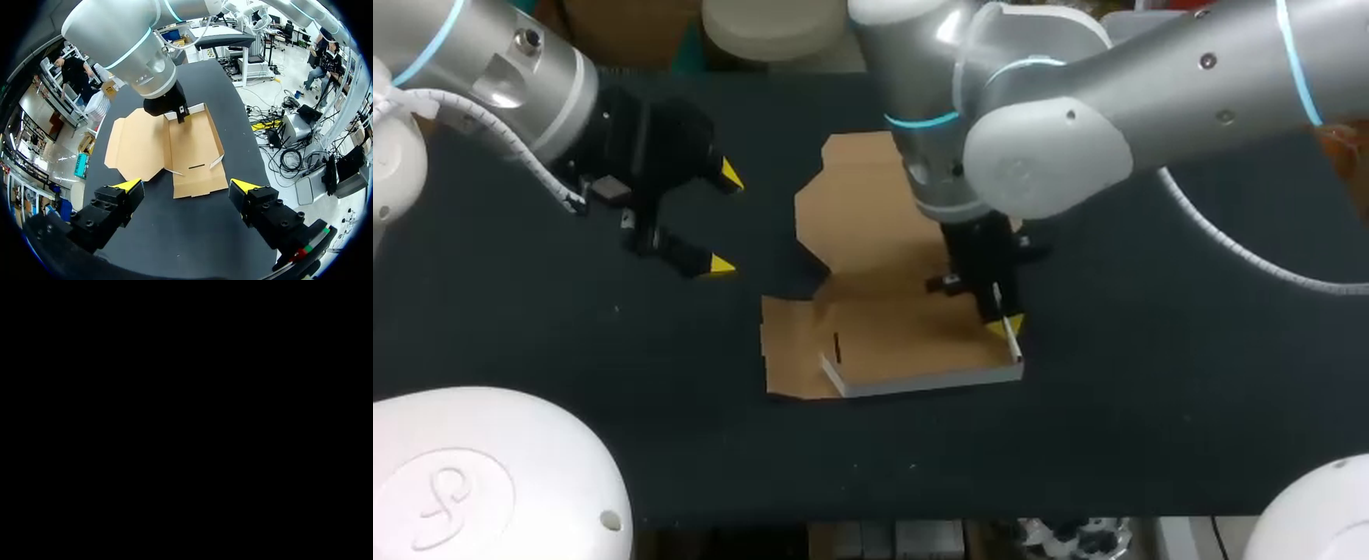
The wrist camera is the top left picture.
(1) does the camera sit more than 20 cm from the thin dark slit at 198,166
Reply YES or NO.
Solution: YES.
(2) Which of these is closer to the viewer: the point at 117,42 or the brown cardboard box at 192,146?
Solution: The point at 117,42, I think.
